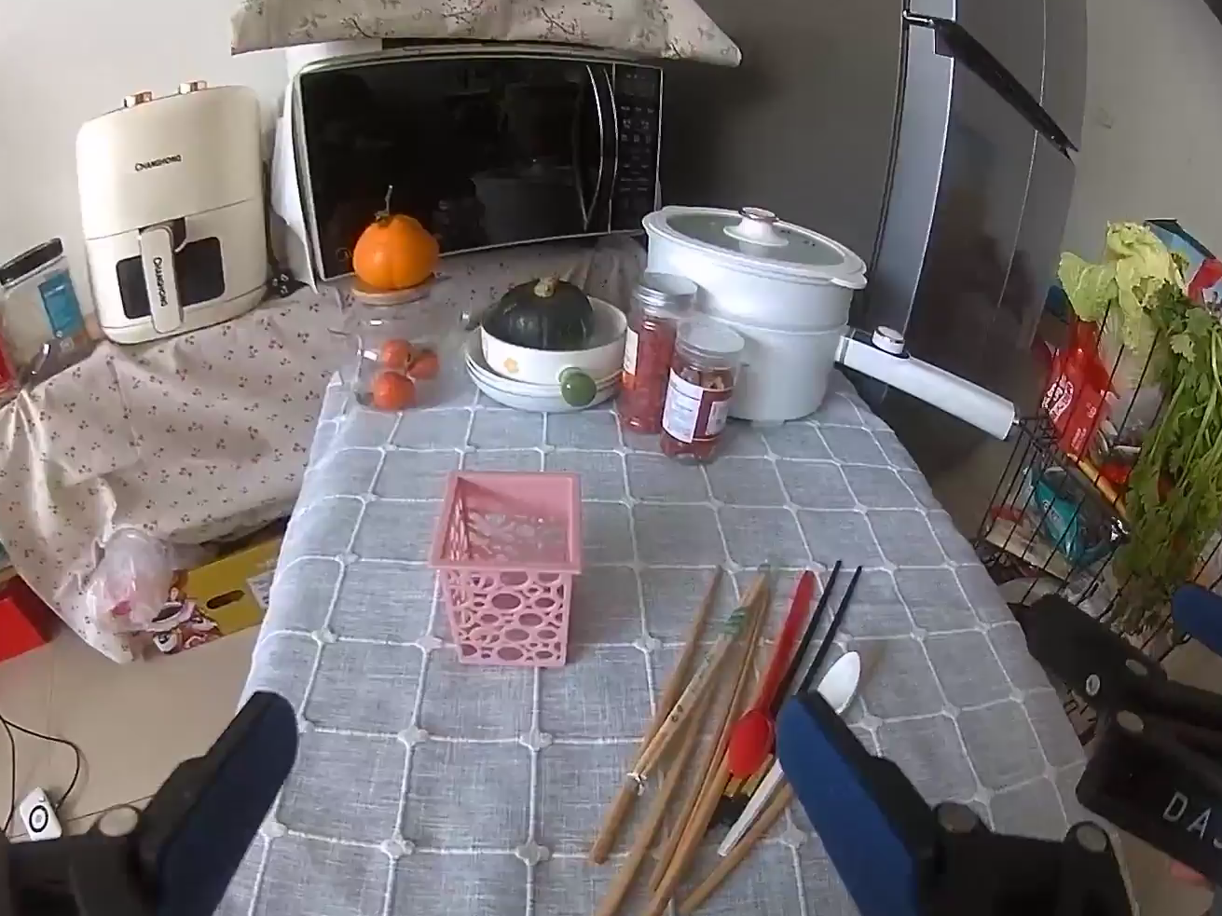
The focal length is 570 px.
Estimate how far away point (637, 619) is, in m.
0.380
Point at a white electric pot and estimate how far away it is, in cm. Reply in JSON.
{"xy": [784, 283], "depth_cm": 42.9}
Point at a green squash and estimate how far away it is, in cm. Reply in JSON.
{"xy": [546, 313], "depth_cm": 51.7}
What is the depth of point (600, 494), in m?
0.472
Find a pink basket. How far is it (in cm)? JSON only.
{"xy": [520, 603], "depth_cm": 30.8}
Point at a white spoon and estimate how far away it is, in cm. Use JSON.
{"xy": [841, 679], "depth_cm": 32.6}
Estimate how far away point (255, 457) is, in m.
0.665
